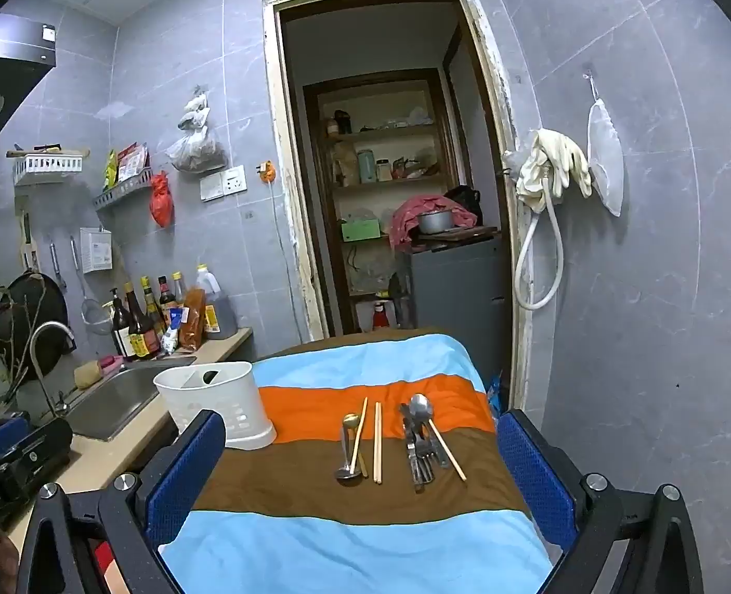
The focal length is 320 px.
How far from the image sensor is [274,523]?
28.6cm

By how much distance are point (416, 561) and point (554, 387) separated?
101.7 cm

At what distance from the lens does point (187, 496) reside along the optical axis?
2.71 inches

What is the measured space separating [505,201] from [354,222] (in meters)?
1.251

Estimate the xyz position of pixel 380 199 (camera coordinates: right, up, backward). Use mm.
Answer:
(112, 708, -2247)

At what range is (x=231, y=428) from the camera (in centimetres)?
43.0

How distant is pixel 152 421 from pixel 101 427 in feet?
1.175

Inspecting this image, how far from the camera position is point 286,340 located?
107.4 centimetres

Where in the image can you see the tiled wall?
(642, 334)

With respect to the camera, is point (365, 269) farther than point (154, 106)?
Yes

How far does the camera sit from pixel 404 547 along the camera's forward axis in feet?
0.800

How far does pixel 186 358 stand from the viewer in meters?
0.850

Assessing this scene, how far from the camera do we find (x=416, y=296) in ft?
4.516

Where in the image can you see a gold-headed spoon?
(351, 421)

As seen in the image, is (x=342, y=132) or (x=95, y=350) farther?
(x=342, y=132)

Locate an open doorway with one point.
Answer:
(393, 204)

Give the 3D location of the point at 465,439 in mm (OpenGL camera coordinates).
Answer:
(142, -198, -403)

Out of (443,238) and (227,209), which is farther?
(443,238)

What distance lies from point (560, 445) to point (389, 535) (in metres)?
1.002

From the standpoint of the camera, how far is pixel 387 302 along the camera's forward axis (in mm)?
2100
